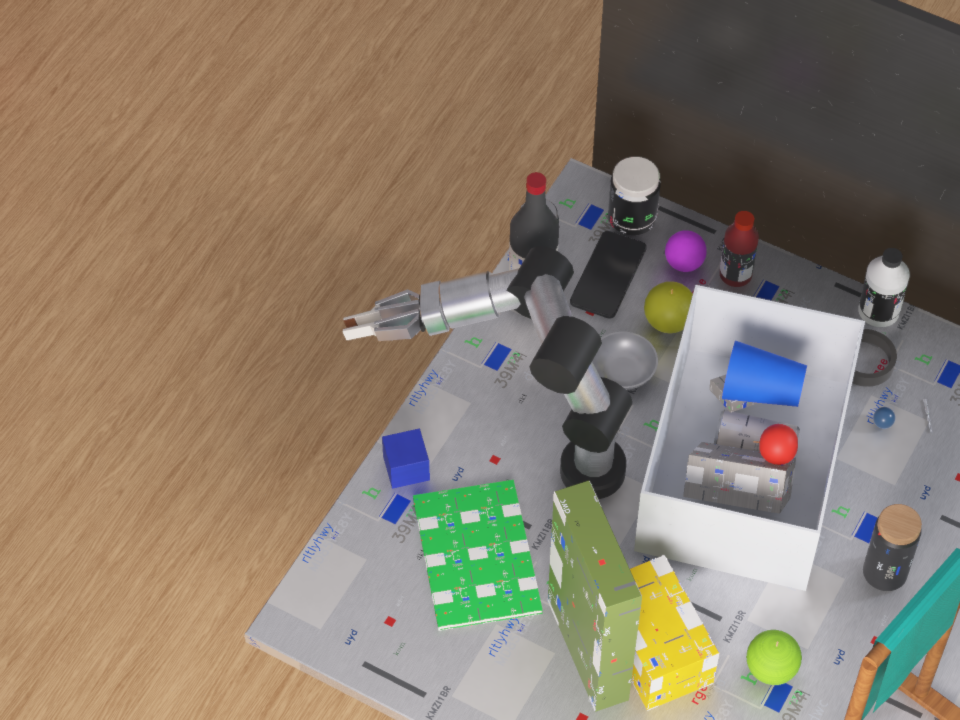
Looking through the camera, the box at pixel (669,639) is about 3.3 m away.
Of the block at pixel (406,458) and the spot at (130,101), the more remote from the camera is the spot at (130,101).
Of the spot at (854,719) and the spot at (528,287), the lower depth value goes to the spot at (854,719).
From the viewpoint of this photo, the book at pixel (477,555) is 3.5 m away.
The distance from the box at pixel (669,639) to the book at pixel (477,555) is 0.3 m.
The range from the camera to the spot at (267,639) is 3.4 m.
